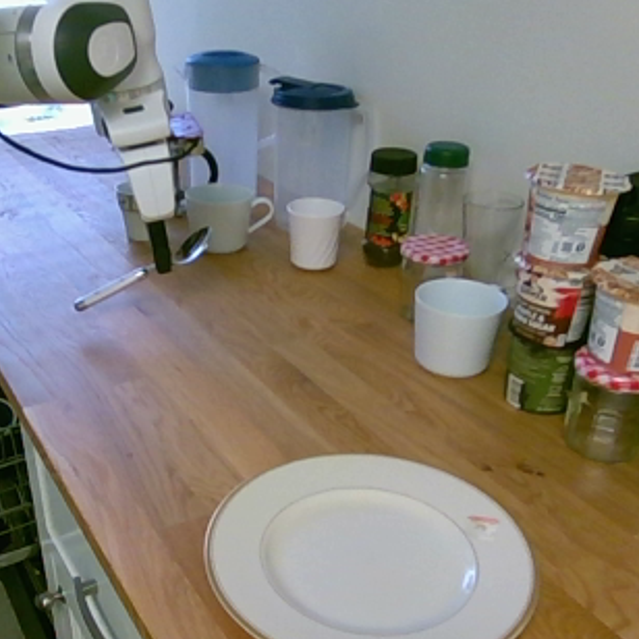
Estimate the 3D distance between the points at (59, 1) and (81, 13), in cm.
2.7
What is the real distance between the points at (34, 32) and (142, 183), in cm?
17.1
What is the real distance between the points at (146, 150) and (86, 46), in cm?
12.2
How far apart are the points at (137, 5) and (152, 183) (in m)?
0.172
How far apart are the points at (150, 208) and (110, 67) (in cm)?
14.3
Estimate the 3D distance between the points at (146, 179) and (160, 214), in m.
0.040
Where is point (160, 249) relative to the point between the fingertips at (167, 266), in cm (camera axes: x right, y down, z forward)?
-0.5, -1.5, -2.6
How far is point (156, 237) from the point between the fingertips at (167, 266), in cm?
4.8
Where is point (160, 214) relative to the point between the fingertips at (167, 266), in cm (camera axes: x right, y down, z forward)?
0.6, -2.9, -13.9
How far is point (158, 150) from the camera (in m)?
0.823
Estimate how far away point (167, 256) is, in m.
0.969
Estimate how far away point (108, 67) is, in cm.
75.6
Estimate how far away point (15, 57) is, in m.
0.745
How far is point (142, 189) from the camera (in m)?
0.831
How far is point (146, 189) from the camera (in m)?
0.831
